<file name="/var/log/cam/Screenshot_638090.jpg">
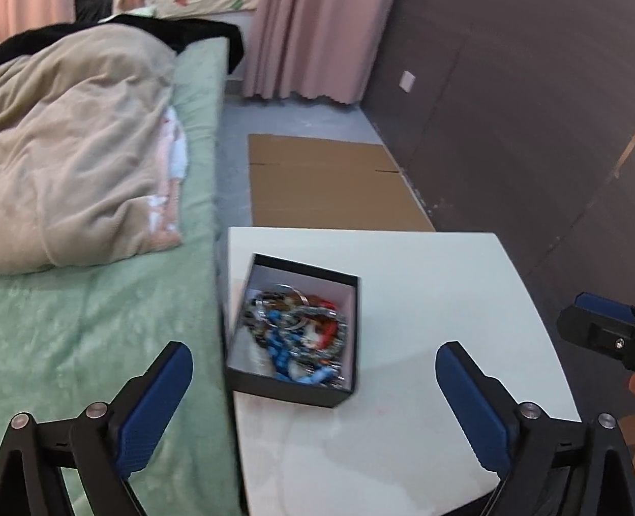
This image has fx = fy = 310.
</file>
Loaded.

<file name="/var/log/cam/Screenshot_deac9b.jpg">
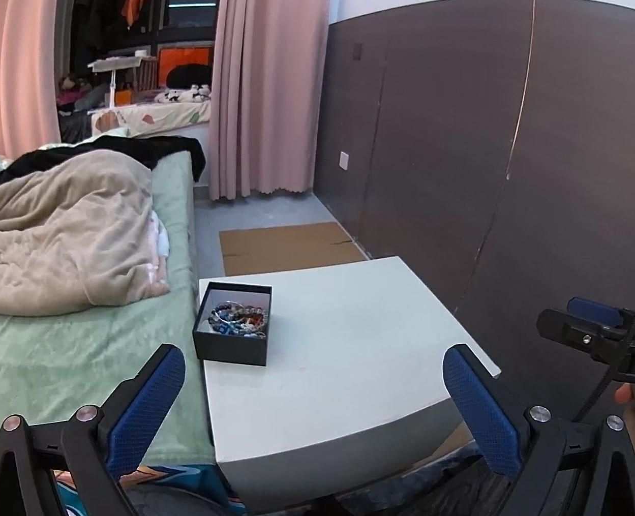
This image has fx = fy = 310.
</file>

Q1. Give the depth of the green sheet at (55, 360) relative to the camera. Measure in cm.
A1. Around 34.4 centimetres

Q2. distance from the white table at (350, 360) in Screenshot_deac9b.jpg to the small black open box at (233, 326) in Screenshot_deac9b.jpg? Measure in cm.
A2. Around 18.0 centimetres

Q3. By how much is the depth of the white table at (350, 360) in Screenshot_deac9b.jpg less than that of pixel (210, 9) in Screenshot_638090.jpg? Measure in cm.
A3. 66.7 centimetres

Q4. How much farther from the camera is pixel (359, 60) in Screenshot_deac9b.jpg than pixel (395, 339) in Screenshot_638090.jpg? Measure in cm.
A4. 99.6 centimetres

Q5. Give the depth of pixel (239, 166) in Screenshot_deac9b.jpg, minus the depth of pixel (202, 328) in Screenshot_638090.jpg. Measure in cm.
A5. 149.2 centimetres

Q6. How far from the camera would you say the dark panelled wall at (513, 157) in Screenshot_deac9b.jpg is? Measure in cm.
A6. Around 68.9 centimetres

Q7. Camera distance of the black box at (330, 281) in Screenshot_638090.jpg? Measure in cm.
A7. Around 30.1 centimetres

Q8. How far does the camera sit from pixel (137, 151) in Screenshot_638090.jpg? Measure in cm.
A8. Around 37.8 centimetres

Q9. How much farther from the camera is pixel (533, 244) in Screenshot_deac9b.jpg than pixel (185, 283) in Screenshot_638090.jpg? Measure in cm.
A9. 35.2 centimetres

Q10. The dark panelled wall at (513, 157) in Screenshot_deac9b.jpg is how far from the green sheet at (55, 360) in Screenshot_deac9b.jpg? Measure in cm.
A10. Around 108.8 centimetres

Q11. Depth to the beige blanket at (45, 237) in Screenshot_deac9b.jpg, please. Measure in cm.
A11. Around 50.8 centimetres

